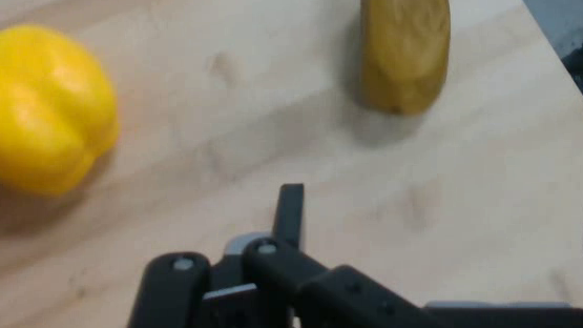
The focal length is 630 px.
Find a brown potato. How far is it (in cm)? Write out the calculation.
Pixel: (405, 34)
Edges: (361, 35), (450, 35)
Size in the image = 450 - 361 = 89 px
Actual size ≈ 4.6 cm
Depth = focal length * actual size / size in the image = 630 * 4.6 / 89 = 32.6 cm
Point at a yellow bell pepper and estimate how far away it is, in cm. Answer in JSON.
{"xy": [48, 110], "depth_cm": 29.4}
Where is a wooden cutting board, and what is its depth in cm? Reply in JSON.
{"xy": [252, 99], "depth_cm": 37.0}
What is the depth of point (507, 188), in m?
0.360
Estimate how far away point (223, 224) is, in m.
0.346
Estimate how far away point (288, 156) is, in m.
0.360
